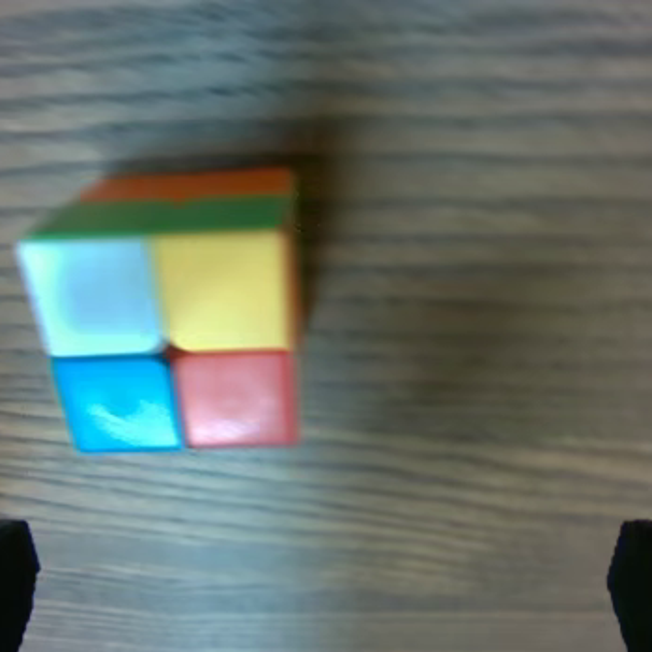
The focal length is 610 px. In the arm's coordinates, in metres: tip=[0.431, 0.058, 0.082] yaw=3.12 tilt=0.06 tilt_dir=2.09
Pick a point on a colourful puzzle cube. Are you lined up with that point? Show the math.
Colourful puzzle cube: pixel (159, 271)
Where the gripper would land: (309, 419)
Offset right in the picture: about -0.028 m
Offset up in the picture: about 0.032 m
Picture right, in the arm's axes = (cos(yaw), sin(yaw)) = (cos(3.12), sin(3.12)) = (-1.000, 0.022)
Picture up, in the arm's axes = (-sin(yaw), cos(yaw)) = (-0.022, -1.000)
Move = offset right * picture right + offset up * picture up = -0.028 * (-1.000, 0.022) + 0.032 * (-0.022, -1.000) = (0.027, -0.033) m
New position = tip + move = (0.431, 0.058) + (0.027, -0.033) = (0.458, 0.025) m
Length of the move = sqrt(0.027^2 + (-0.033)^2) = 0.043 m
Lined up (within 0.02 m)? 0.043 >= 0.02, so no
